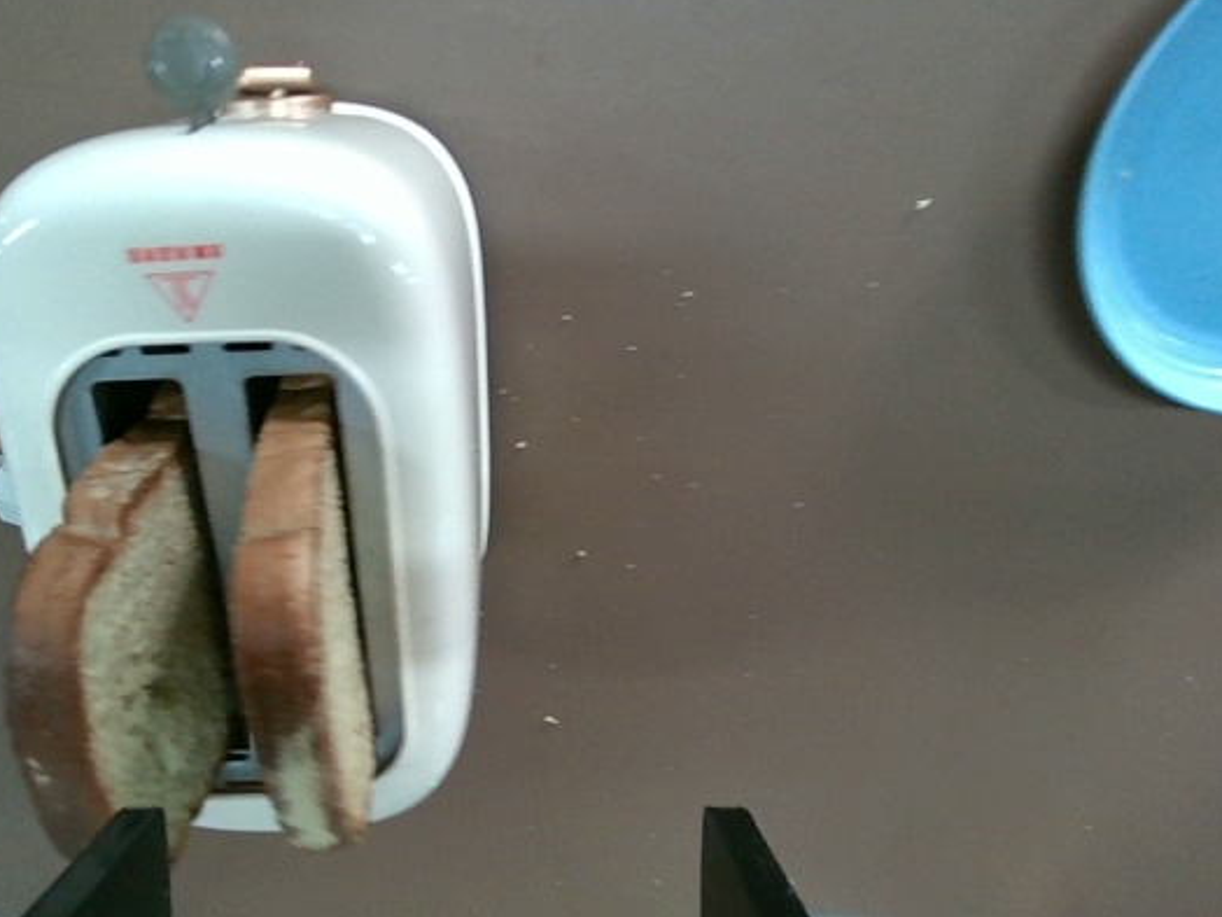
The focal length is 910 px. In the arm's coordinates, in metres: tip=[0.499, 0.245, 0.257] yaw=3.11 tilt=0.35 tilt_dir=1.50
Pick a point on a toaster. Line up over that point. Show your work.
Toaster: pixel (236, 248)
Where the gripper would land: (463, 529)
Error right in the image ≈ -0.054 m
Error up in the image ≈ 0.084 m
Image right, in the arm's axes = (cos(yaw), sin(yaw)) = (cos(3.11), sin(3.11)) = (-1.000, 0.032)
Image up, in the arm's axes = (-sin(yaw), cos(yaw)) = (-0.032, -1.000)
Move = error right * image right + error up * image up = -0.054 * (-1.000, 0.032) + 0.084 * (-0.032, -1.000) = (0.051, -0.086) m
Target = tip + move = (0.499, 0.245) + (0.051, -0.086) = (0.550, 0.159) m
Length of the move = sqrt(0.051^2 + (-0.086)^2) = 0.100 m
Lined up to begin with (within 0.02 m)? 0.100 >= 0.02, so no
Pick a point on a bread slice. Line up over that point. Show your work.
Bread slice: pixel (292, 617)
Where the gripper would land: (463, 529)
Error right in the image ≈ -0.035 m
Error up in the image ≈ 0.016 m, ignoring height (the point only appears below the landing spot because of the viewpoint)
Image right, in the arm's axes = (cos(yaw), sin(yaw)) = (cos(3.11), sin(3.11)) = (-1.000, 0.032)
Image up, in the arm's axes = (-sin(yaw), cos(yaw)) = (-0.032, -1.000)
Move = error right * image right + error up * image up = -0.035 * (-1.000, 0.032) + 0.016 * (-0.032, -1.000) = (0.034, -0.017) m
Target = tip + move = (0.499, 0.245) + (0.034, -0.017) = (0.533, 0.228) m
Length of the move = sqrt(0.034^2 + (-0.017)^2) = 0.038 m
Lined up to begin with (within 0.02 m)? 0.038 >= 0.02, so no
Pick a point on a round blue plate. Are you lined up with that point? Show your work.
Round blue plate: pixel (1157, 185)
Where the gripper would land: (463, 529)
Error right in the image ≈ 0.280 m
Error up in the image ≈ 0.074 m
Image right, in the arm's axes = (cos(yaw), sin(yaw)) = (cos(3.11), sin(3.11)) = (-1.000, 0.032)
Image up, in the arm's axes = (-sin(yaw), cos(yaw)) = (-0.032, -1.000)
Move = error right * image right + error up * image up = 0.280 * (-1.000, 0.032) + 0.074 * (-0.032, -1.000) = (-0.282, -0.065) m
Target = tip + move = (0.499, 0.245) + (-0.282, -0.065) = (0.217, 0.180) m
Length of the move = sqrt((-0.282)^2 + (-0.065)^2) = 0.289 m
Lined up (within 0.02 m)? 0.289 >= 0.02, so no
